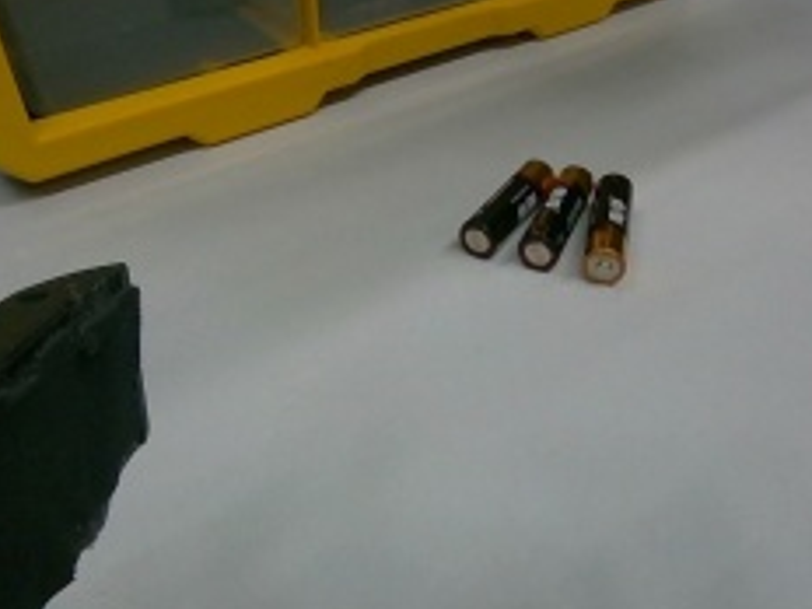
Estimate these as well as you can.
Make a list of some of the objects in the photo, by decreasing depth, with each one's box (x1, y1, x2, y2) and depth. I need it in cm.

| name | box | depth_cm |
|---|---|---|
| black and copper battery | [584, 175, 634, 284] | 25.8 |
| black and copper battery | [458, 158, 553, 259] | 25.8 |
| black and copper battery | [518, 164, 592, 273] | 25.1 |

